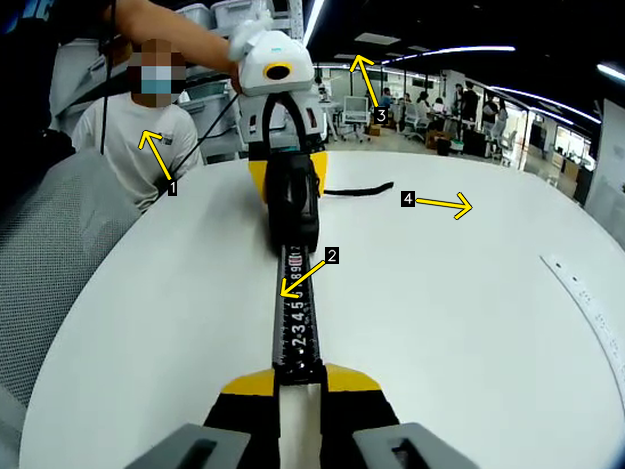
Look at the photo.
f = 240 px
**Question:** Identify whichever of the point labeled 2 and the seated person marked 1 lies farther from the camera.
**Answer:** the seated person marked 1

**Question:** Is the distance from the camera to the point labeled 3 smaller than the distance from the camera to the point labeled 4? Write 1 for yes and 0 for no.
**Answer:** 0

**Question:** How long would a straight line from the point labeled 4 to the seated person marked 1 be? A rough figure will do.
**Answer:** about 992 mm

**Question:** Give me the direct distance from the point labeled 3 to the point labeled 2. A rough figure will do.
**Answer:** about 6451 mm

